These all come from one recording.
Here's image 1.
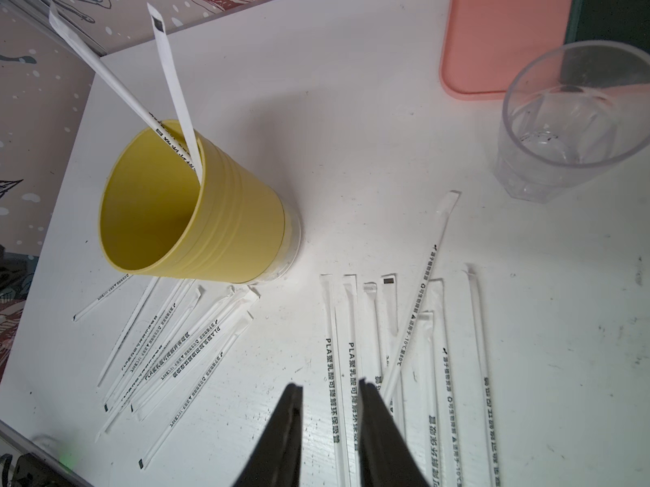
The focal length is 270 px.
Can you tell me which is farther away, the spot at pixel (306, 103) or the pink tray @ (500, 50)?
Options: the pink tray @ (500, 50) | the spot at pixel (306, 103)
the spot at pixel (306, 103)
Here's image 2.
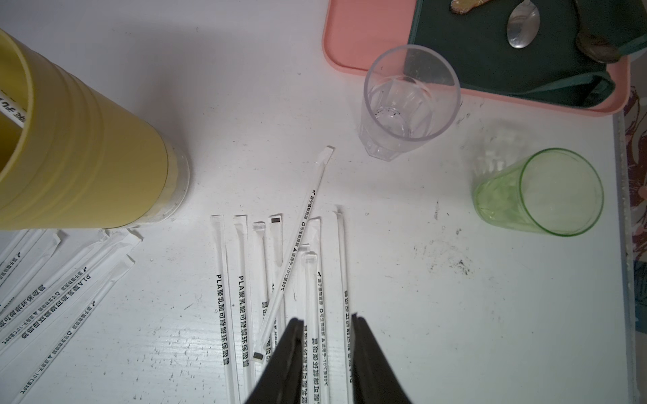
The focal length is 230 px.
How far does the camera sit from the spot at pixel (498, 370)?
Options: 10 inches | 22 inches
10 inches
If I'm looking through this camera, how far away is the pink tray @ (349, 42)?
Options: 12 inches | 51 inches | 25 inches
12 inches
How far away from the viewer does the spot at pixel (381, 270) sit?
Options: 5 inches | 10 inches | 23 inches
10 inches
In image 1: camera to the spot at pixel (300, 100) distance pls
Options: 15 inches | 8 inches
15 inches
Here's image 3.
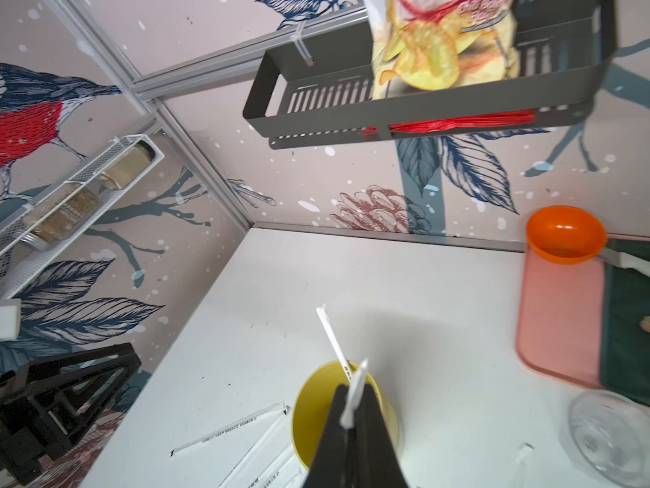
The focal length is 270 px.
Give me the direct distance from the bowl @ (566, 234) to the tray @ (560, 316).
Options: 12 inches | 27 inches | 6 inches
6 inches
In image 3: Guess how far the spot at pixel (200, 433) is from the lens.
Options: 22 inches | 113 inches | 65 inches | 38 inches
22 inches
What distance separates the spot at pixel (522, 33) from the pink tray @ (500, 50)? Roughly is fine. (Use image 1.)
1 inch.
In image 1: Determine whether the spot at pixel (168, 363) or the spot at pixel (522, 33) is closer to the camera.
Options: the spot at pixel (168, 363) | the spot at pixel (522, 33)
the spot at pixel (522, 33)
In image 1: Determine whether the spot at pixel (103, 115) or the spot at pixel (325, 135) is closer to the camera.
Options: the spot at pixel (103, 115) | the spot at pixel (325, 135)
the spot at pixel (325, 135)
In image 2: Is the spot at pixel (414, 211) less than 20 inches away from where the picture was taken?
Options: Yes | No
Yes
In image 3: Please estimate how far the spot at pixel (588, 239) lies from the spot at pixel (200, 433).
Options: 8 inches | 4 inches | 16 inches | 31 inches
31 inches
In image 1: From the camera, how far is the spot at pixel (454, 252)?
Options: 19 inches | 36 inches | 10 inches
10 inches
